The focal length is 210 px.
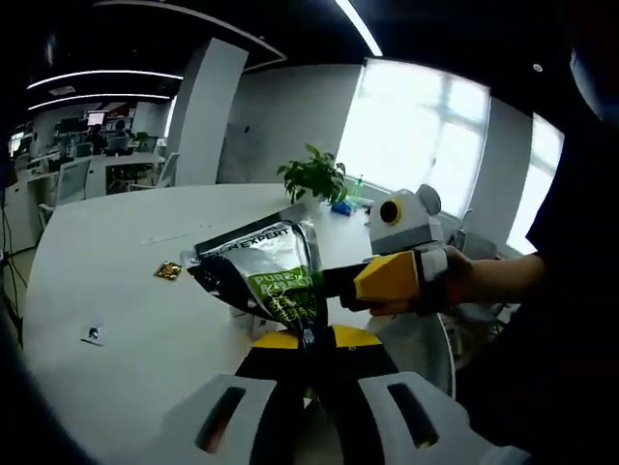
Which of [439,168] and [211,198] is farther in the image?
[439,168]

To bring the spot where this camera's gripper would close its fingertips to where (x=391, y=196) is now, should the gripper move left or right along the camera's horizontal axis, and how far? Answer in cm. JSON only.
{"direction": "right", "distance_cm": 8.5}

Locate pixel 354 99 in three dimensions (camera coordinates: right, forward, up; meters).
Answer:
(0.553, 2.305, 1.797)

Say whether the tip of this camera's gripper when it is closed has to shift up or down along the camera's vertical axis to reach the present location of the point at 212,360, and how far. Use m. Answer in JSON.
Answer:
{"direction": "down", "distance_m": 0.152}

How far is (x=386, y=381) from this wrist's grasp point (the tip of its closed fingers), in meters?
0.08

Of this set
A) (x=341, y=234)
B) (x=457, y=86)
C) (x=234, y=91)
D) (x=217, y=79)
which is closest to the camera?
(x=341, y=234)

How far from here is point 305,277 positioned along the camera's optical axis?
0.334ft

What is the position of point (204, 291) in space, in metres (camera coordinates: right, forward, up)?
(-0.238, 0.390, -0.127)

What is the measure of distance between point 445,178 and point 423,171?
0.29m

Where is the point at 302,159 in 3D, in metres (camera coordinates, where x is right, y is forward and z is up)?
(-0.161, 2.816, 1.053)

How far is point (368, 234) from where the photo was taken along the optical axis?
104.5 cm

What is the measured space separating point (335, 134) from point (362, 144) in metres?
0.40

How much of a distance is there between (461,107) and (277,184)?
2.35 meters

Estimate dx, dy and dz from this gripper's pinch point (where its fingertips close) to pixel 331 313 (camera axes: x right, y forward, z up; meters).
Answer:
(0.043, 0.313, -0.131)

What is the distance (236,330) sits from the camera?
0.32 m

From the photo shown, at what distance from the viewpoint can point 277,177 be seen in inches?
120.99

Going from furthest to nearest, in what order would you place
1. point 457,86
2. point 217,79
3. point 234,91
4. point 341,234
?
point 234,91 > point 217,79 > point 457,86 > point 341,234

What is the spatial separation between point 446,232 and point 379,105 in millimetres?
1776

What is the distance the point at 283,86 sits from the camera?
273.9cm

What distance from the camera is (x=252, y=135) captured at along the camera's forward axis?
316.1 cm

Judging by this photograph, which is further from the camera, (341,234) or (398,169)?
(398,169)

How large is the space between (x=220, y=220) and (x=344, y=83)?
8.817 feet

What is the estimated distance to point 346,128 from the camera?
2.46 m

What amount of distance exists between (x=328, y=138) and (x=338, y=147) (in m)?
0.21

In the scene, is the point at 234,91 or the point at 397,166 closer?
the point at 397,166

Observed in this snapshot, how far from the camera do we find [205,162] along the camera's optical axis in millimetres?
2669

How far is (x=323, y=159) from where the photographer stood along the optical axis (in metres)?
1.12
